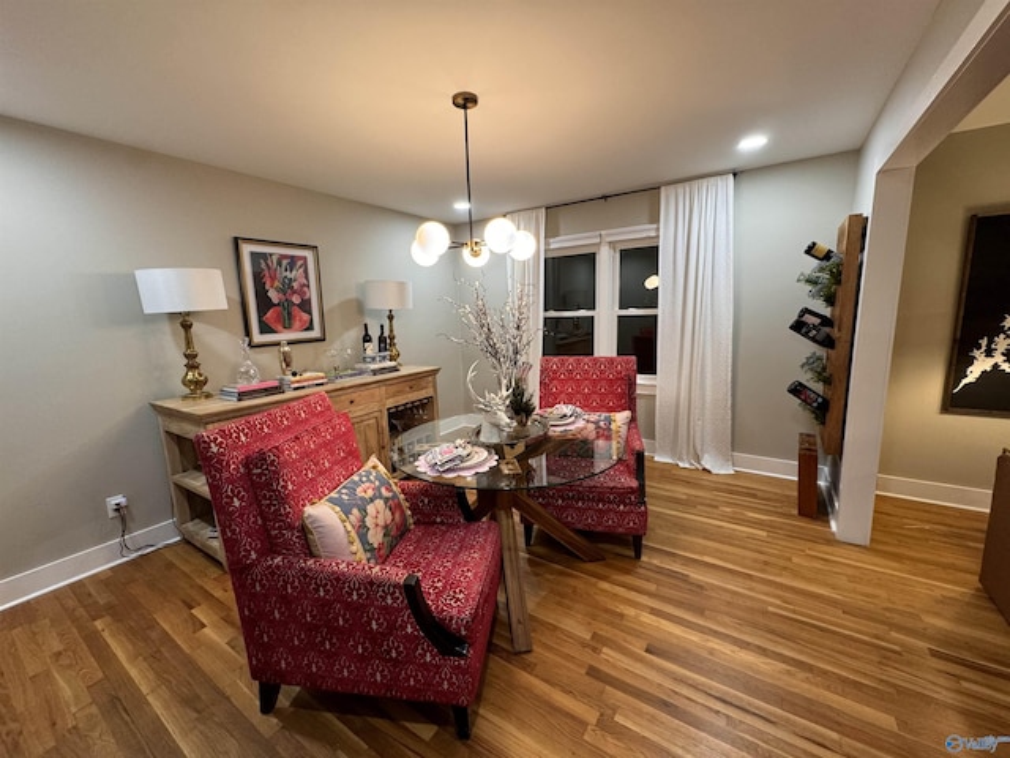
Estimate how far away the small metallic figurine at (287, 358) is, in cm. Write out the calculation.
Edges: (282, 340), (289, 375)
Actual size ≈ 25.5 cm
Apparent size = √((289 − 282)² + (375 − 340)²) = 36 px
Focal length ≈ 400 px
Depth = focal length × actual size ÷ apparent size = 400 × 25.5 ÷ 36 = 283.3 cm
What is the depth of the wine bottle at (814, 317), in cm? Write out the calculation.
Edges: (798, 312), (833, 323)
Actual size ≈ 23.7 cm
Apparent size = √((833 − 798)² + (323 − 312)²) = 37 px
Depth = focal length × actual size ÷ apparent size = 400 × 23.7 ÷ 37 = 256.2 cm
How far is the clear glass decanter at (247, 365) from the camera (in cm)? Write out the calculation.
Edges: (242, 337), (254, 384)
Actual size ≈ 32.4 cm
Apparent size = √((254 − 242)² + (384 − 337)²) = 49 px
Depth = focal length × actual size ÷ apparent size = 400 × 32.4 ÷ 49 = 264.5 cm
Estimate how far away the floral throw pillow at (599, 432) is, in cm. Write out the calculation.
Edges: (568, 451), (626, 451)
Actual size ≈ 32.0 cm
Apparent size = 626 − 568 = 58 px
Depth = focal length × actual size ÷ apparent size = 400 × 32.0 ÷ 58 = 220.7 cm
